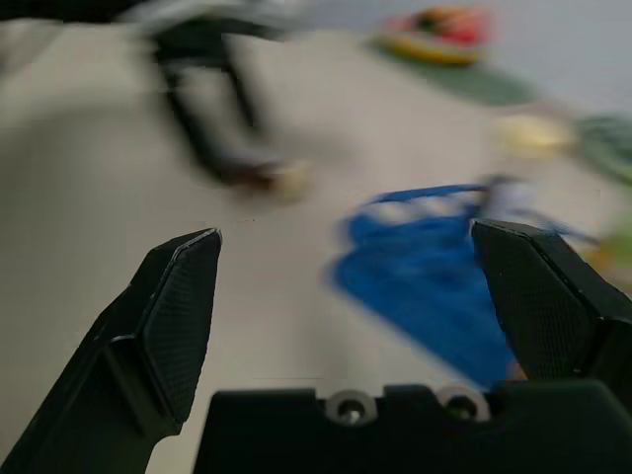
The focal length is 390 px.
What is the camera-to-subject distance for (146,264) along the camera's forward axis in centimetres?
7.4

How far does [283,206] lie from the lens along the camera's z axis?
30.0cm

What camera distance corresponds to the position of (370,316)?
0.24 meters

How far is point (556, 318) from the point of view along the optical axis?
6.9 centimetres

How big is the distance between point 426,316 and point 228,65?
191 millimetres

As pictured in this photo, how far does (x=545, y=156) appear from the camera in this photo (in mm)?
204

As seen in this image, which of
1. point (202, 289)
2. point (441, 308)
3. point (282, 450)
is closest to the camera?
point (282, 450)

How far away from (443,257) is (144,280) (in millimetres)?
202

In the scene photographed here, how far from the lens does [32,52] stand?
0.47 m

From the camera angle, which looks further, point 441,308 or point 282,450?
point 441,308

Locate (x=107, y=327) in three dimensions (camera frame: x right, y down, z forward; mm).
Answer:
(-32, 14, 61)

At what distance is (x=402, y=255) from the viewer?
240mm

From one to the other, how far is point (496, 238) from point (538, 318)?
0.02m

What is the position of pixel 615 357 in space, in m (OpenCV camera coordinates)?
(0.047, 0.019, 0.060)

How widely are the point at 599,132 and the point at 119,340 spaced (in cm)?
60.6

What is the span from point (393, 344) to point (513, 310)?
155mm

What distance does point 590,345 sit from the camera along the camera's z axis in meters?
0.06

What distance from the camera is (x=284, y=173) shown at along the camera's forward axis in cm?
30.0

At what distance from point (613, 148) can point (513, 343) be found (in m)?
0.51

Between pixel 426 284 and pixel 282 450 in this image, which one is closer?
pixel 282 450

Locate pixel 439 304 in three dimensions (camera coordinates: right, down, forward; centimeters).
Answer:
(7.1, 3.8, 21.7)

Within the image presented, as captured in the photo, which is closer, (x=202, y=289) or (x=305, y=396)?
(x=305, y=396)

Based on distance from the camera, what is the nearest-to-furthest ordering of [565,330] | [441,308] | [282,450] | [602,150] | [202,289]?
[282,450] → [565,330] → [202,289] → [441,308] → [602,150]
